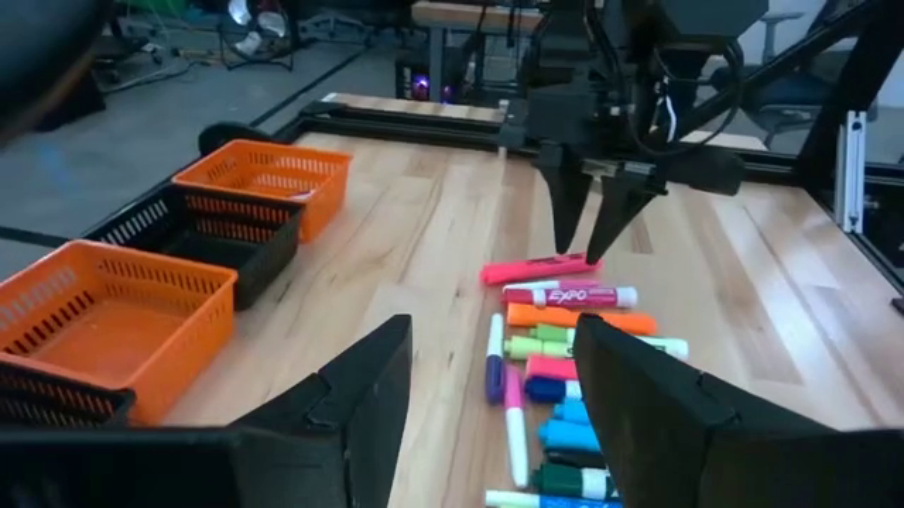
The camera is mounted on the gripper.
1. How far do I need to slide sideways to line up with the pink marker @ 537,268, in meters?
For the pink marker @ 537,268: 0.066 meters right.
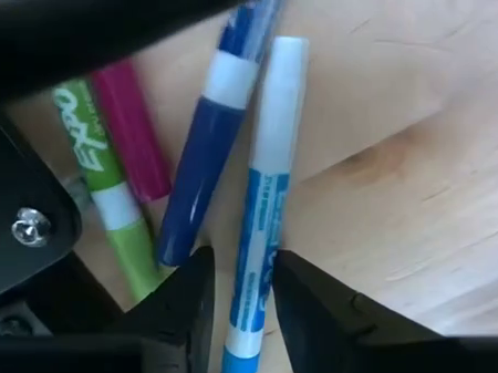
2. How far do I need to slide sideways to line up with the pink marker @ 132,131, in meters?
For the pink marker @ 132,131: 0.030 meters left.
